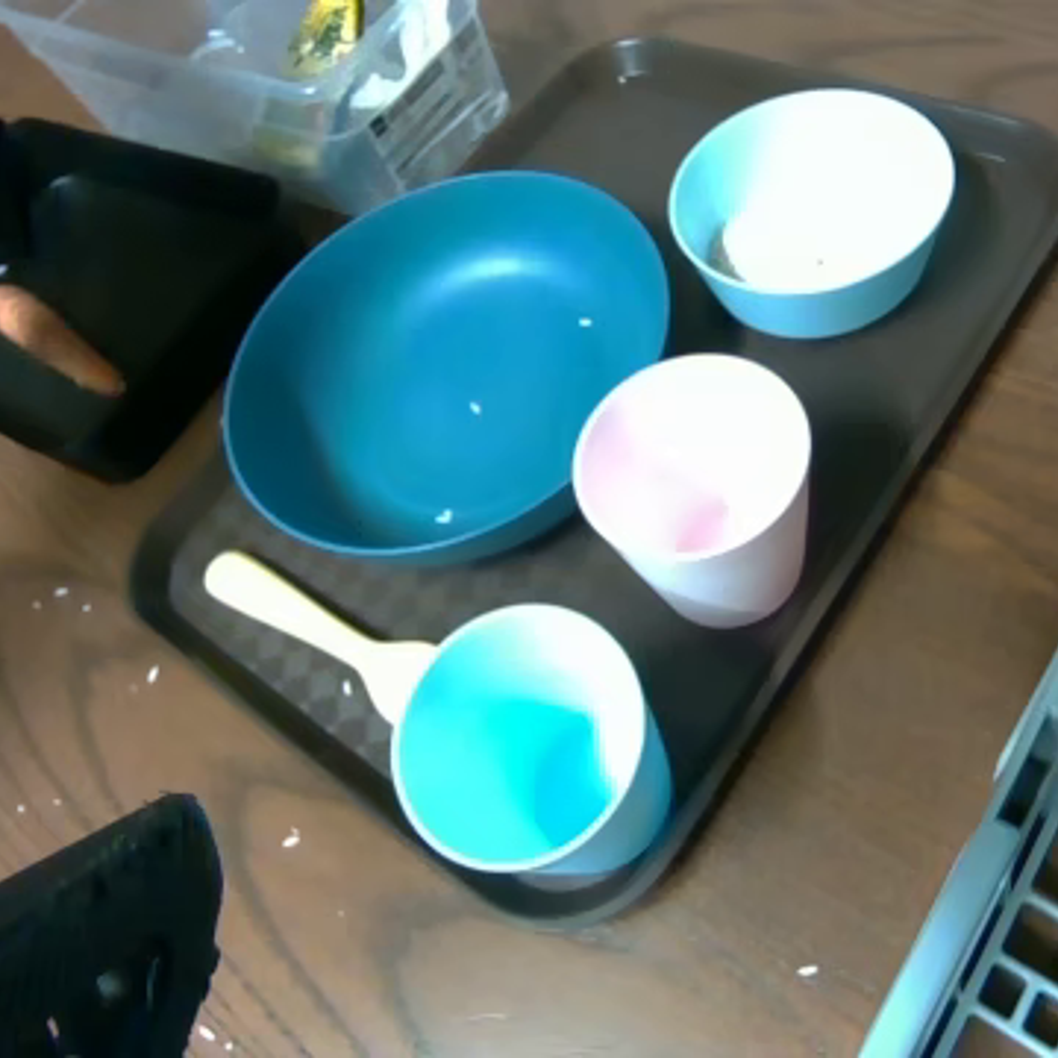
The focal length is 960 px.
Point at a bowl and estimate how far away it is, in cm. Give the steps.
Pixel: (456, 324)
Edges: (338, 550), (546, 175)
Size in pixels = sqrt((546 - 338)^2 + (550 - 175)^2) = 429 px
True size ≈ 19.5 cm
Depth = focal length * true size / size in pixels = 960 * 19.5 / 429 = 43.6 cm
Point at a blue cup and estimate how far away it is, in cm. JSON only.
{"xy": [530, 753], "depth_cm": 33.3}
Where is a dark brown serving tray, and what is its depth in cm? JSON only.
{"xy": [606, 130], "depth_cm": 52.4}
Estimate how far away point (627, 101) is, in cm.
53.4
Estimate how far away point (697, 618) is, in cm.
35.6
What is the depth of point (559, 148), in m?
0.53
